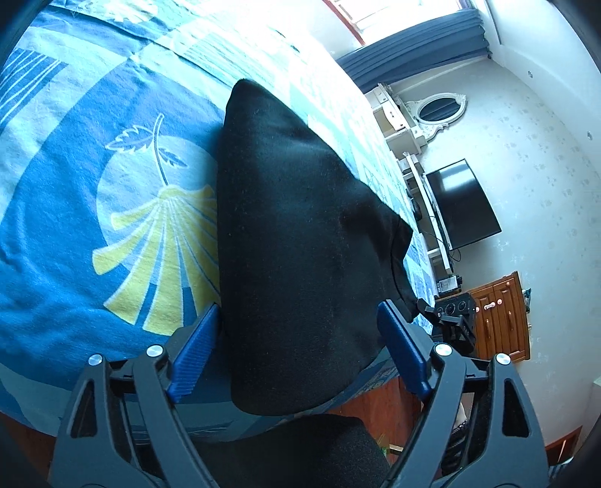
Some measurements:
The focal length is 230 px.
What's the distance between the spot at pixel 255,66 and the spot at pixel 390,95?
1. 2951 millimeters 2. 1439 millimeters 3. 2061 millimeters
1.
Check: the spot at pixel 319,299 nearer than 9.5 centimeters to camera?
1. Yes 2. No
2.
